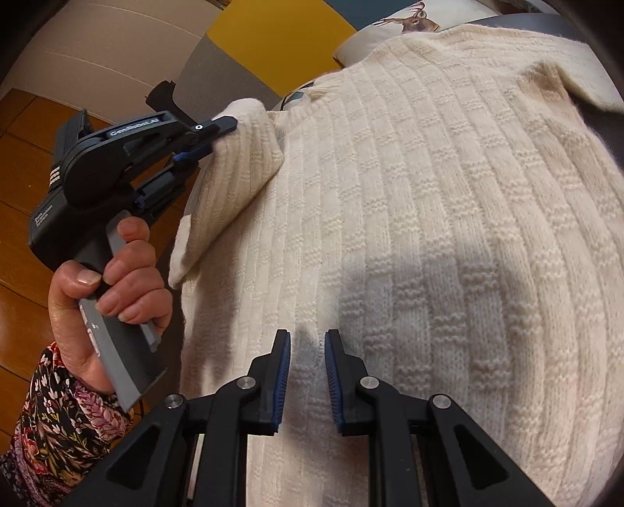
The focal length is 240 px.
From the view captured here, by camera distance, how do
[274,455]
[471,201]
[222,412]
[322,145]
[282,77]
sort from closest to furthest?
[222,412], [471,201], [274,455], [322,145], [282,77]

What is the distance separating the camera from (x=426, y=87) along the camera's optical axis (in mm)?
123

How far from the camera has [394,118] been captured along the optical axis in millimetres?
139

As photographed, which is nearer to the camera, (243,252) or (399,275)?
(399,275)

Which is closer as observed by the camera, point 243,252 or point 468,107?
point 468,107

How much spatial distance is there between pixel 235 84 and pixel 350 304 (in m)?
0.943

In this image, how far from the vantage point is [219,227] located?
237 mm

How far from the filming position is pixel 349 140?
0.551ft

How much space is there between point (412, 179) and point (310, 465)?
0.178 m

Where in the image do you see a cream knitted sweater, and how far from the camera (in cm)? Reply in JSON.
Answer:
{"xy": [429, 195], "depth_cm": 11.1}

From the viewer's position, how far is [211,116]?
0.796 meters

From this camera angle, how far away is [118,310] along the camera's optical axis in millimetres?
93

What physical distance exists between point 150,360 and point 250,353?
0.277 feet

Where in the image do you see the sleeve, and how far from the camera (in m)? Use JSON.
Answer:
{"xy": [242, 168], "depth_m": 0.199}

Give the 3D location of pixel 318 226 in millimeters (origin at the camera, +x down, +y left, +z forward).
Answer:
(-32, -6, 163)

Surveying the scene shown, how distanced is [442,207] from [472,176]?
2.5cm

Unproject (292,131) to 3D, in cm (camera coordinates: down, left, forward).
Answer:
(-16.3, 1.9, 24.1)

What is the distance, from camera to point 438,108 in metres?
0.113

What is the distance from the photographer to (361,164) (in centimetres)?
15.1
